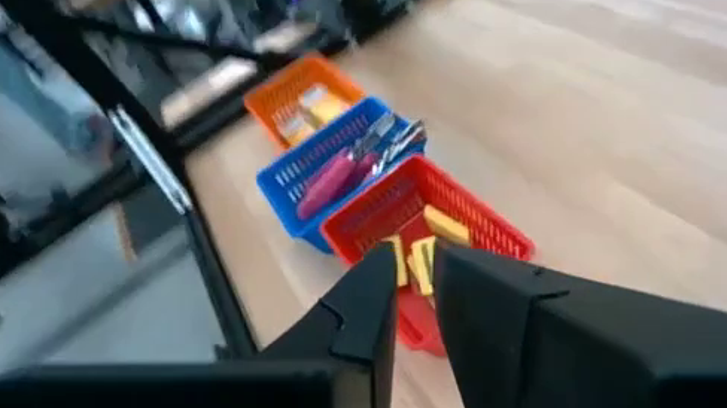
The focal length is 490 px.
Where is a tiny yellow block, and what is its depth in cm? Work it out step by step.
Position in the image: (446, 227)
Edges: (423, 213), (470, 242)
Size in pixels = sqrt((470 - 423)^2 + (242 - 213)^2) = 55 px
True size: about 5.0 cm
Depth = focal length * true size / size in pixels = 490 * 5.0 / 55 = 44.5 cm
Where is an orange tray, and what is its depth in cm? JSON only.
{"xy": [271, 102], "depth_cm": 62.1}
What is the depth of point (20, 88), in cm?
177.8
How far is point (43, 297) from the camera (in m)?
2.01
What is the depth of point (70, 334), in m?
1.80
